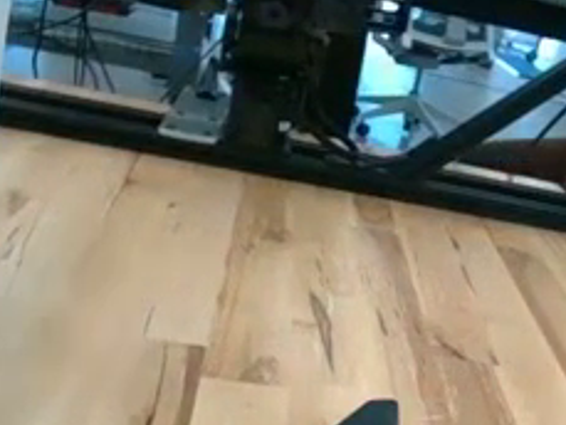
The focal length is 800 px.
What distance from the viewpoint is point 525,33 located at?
1399 millimetres

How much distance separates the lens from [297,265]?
1.865ft

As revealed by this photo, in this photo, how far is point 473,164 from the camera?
35.79 inches

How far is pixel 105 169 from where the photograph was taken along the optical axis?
0.676 metres

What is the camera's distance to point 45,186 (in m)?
0.616

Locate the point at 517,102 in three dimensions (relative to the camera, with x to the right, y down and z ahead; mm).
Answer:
(235, -111, 786)

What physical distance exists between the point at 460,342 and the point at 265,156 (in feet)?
1.085

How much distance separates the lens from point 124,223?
0.577 meters

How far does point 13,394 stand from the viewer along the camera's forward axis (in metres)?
0.380

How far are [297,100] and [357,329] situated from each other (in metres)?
0.318

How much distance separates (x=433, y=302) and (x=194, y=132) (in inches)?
13.36

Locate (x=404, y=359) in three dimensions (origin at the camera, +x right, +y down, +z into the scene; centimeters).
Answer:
(7.2, 8.7, 46.4)

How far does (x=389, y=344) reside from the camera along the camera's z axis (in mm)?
477

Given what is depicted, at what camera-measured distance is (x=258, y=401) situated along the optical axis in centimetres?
40.1

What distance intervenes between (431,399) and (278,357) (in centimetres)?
8.8

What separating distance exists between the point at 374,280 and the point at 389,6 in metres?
0.199

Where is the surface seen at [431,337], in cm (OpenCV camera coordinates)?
(9.5, 7.9, 49.7)

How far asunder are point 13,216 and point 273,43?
0.893 feet
